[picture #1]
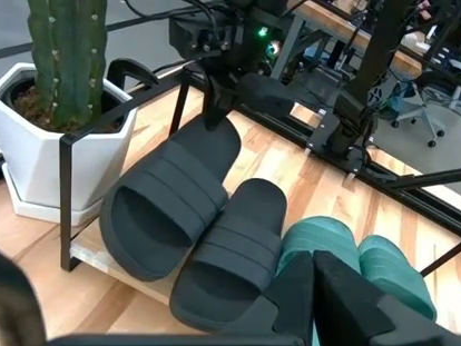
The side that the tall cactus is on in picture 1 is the left.
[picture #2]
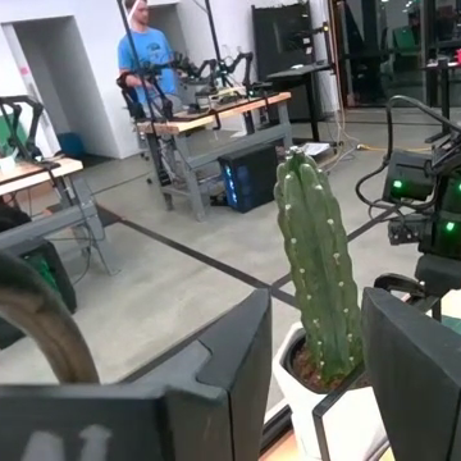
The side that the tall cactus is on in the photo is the right.
